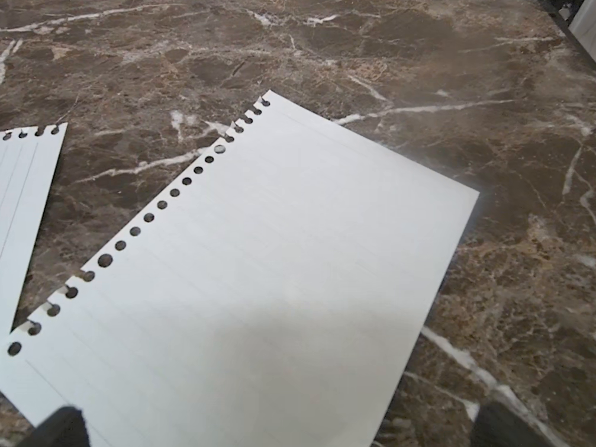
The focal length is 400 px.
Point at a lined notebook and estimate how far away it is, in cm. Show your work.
Location: (224, 341)
Opposite edges: (151, 201), (373, 436)
Size in the image = √((373 - 151)² + (436 - 201)²) = 323 px
True size ≈ 14.5 cm
Distance = focal length × true size / size in the image = 400 × 14.5 / 323 = 18.0 cm
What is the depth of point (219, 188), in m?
0.22
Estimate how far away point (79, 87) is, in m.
0.27
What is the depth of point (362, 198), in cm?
21.7
